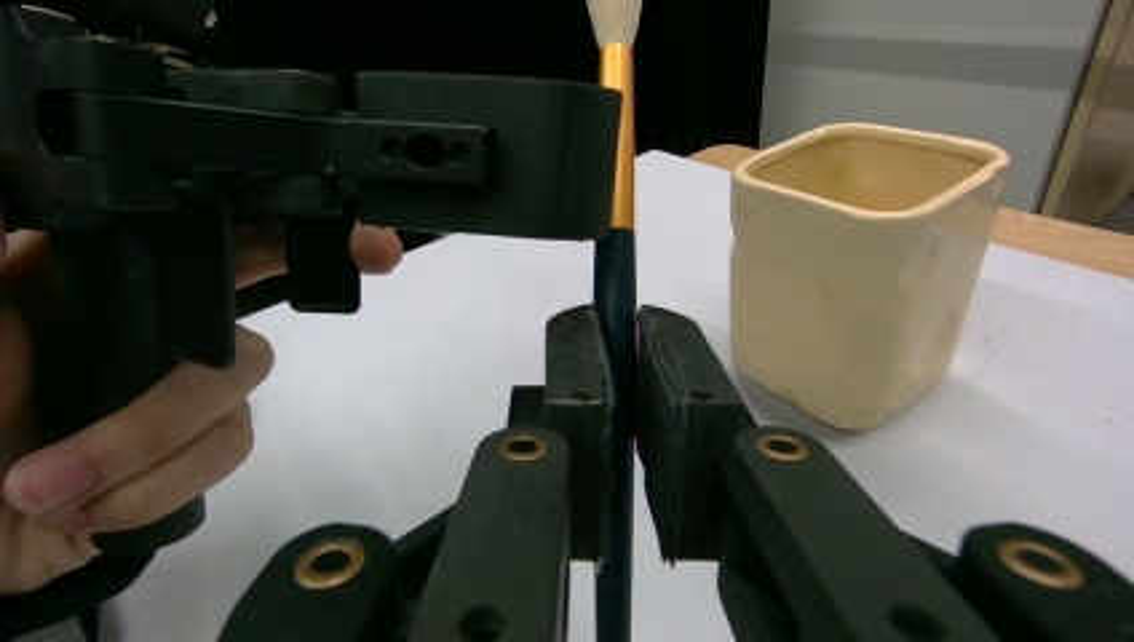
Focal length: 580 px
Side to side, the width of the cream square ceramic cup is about 9.7 centimeters.
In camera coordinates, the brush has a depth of 9.0 centimeters.
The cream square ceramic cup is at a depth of 20.9 centimeters.
